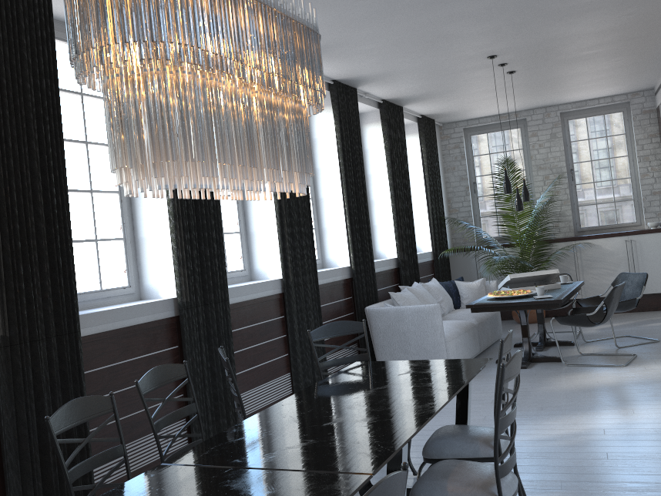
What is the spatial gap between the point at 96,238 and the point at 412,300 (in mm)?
4081

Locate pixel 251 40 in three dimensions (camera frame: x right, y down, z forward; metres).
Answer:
(-0.27, -0.70, 2.28)

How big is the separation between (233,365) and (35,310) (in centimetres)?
197

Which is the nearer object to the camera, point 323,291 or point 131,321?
point 131,321

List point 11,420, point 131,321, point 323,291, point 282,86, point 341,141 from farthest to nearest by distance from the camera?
1. point 341,141
2. point 323,291
3. point 131,321
4. point 11,420
5. point 282,86

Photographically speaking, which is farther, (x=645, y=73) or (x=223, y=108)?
(x=645, y=73)

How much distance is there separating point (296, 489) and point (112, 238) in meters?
3.15

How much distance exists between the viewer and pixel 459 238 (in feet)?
37.8

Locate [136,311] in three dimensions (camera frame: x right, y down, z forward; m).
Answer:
(-1.29, 0.42, 4.54)

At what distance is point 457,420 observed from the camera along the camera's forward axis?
3.75 metres

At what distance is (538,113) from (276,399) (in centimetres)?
718

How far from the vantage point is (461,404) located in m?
3.73

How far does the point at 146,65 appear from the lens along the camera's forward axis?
6.48ft

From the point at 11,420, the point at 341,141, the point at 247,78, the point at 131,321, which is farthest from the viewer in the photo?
the point at 341,141

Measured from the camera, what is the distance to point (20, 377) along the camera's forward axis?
11.7ft

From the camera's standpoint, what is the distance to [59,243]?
12.9ft

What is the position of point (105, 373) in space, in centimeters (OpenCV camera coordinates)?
(-140, 78, 424)

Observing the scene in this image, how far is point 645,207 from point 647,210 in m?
0.05

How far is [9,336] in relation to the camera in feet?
11.7

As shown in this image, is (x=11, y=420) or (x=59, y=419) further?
(x=11, y=420)

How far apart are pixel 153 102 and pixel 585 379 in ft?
17.8

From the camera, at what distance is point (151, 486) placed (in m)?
2.39

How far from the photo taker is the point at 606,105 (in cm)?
1073
